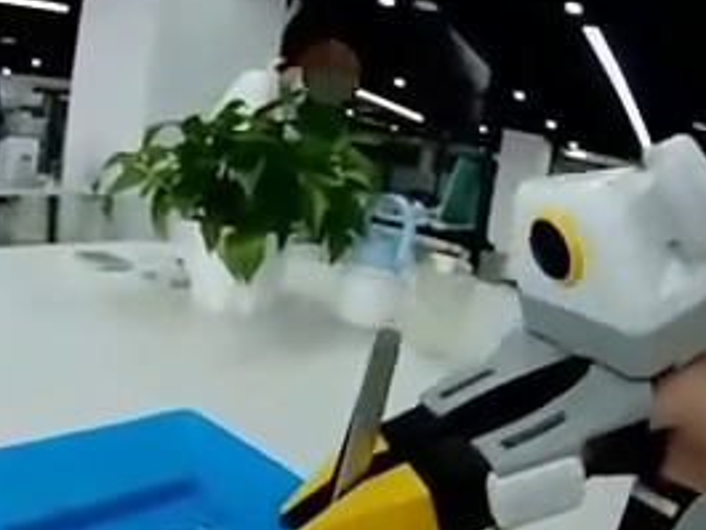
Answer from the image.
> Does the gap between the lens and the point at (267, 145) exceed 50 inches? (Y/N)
N
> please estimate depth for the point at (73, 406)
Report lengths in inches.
16.6
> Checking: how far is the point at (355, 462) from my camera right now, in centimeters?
18.2
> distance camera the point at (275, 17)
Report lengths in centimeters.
342.1
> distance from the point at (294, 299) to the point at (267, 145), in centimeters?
33.8
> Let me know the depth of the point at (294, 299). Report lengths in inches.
38.4
